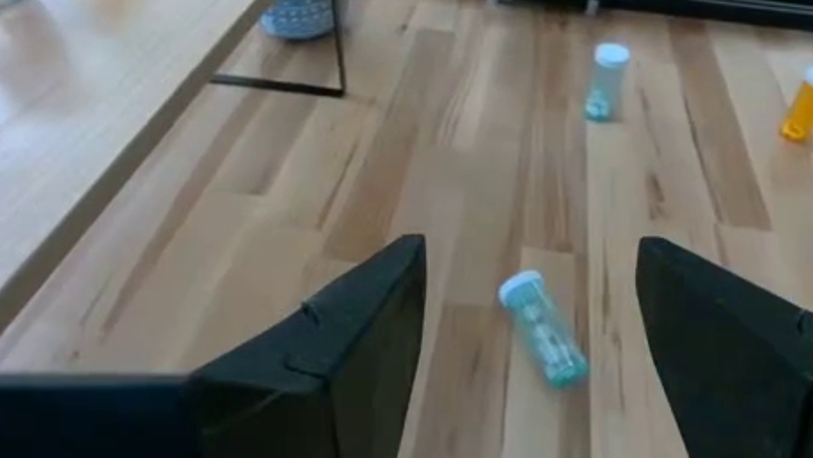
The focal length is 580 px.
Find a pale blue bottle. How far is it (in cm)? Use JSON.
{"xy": [547, 336], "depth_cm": 32.2}
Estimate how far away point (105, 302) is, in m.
0.329
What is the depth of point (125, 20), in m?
0.279
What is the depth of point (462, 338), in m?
0.329
